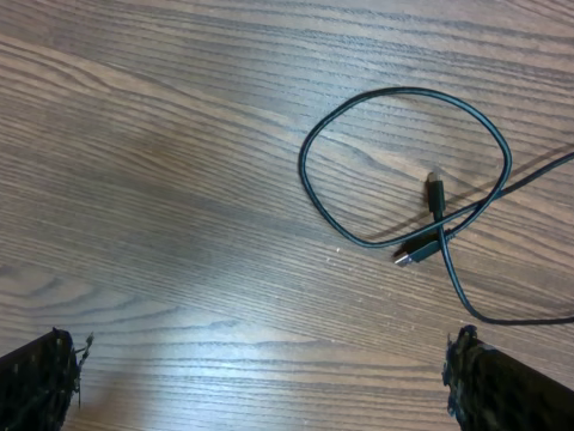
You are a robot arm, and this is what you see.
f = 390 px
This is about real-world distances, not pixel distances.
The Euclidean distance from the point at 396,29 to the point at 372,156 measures 8.9 centimeters.
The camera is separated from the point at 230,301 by 30.9 centimeters.
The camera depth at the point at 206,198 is 28.7 centimeters.
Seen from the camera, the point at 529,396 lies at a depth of 7.2 centimeters.
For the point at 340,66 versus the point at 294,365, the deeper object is the point at 294,365.
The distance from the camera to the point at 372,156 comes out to 29.4 centimeters.
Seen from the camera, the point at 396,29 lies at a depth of 27.5 centimeters.
